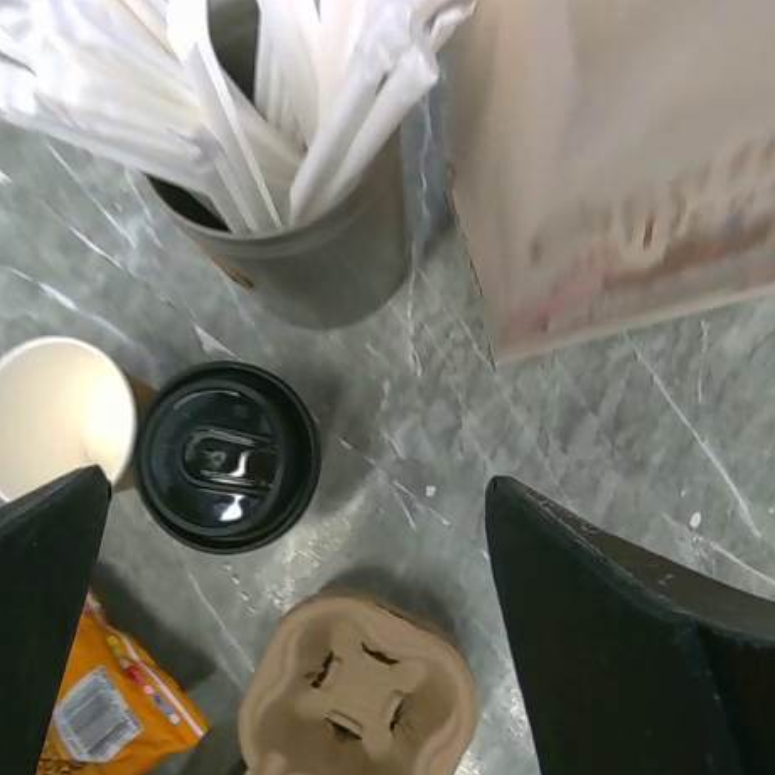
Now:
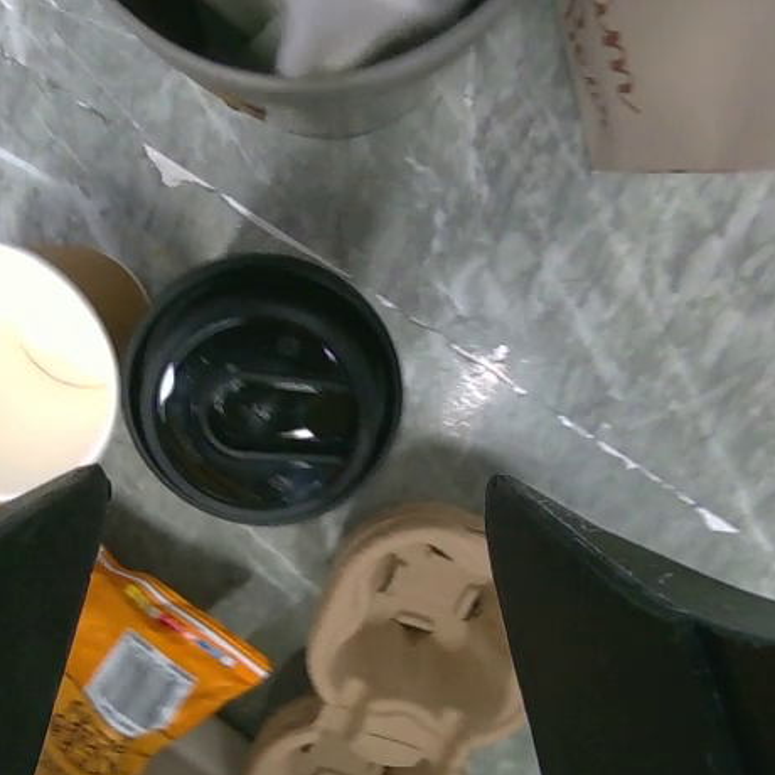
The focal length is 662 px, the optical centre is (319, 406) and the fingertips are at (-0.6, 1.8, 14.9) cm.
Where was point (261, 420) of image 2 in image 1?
[216, 462]
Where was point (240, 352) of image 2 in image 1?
[209, 413]
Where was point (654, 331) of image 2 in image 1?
[552, 483]
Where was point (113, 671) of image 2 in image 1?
[79, 697]
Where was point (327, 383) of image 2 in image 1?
[261, 438]
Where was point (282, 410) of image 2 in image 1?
[230, 456]
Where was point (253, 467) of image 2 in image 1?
[206, 494]
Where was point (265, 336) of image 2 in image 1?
[226, 404]
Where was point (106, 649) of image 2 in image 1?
[80, 677]
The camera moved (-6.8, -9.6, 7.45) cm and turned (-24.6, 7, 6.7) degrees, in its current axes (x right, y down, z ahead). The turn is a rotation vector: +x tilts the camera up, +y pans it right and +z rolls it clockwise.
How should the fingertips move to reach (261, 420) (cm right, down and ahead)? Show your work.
Same point in image 1: (216, 462)
Lens distortion: small
With the camera's turn undone = (216, 462) rotated by (24.6, -7, -6.7) degrees = (112, 184)
Parallax in y = 184 - 420 = -236 px
Pixels from centre = 184 - 406 = -222 px
Depth = (focal length × move down - pixels from centre × move ahead) / parallax = (662 × (-9.6) - (-222) × 7.45) / (-236) = (-6355.2 - (-1653.9)) / (-236) = -4701.3 / (-236) = 19.9 cm
Right of the camera = (x - centre x) × depth / focal length = (261 - 319) × 19.9 / 662 = -1.7 cm
Down from the camera = (y - centre y) × depth / focal length = (420 - 406) × 19.9 / 662 = 0.4 cm
Offset = (right, down, depth) - fingertips = (-1.7, 0.4, 19.9) - (-0.6, 1.8, 14.9) = (-1.1, -1.4, 5.0) cm
Is that point where the fingertips would close? no
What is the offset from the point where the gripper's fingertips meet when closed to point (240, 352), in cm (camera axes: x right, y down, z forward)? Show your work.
Same point in image 1: (209, 413)
Lens distortion: small
With the camera's turn undone = (209, 413) rotated by (24.6, -7, -6.7) degrees = (92, 128)
Parallax in y = 128 - 352 = -224 px
Pixels from centre = 128 - 406 = -278 px
Depth = (focal length × move down - pixels from centre × move ahead) / parallax = (662 × (-9.6) - (-278) × 7.45) / (-224) = (-6355.2 - (-2071.1)) / (-224) = -4284.1 / (-224) = 19.1 cm
Right of the camera = (x - centre x) × depth / focal length = (240 - 319) × 19.1 / 662 = -2.3 cm
Down from the camera = (y - centre y) × depth / focal length = (352 - 406) × 19.1 / 662 = -1.6 cm
Offset = (right, down, depth) - fingertips = (-2.3, -1.6, 19.1) - (-0.6, 1.8, 14.9) = (-1.7, -3.4, 4.2) cm
Is that point where the fingertips would close? no
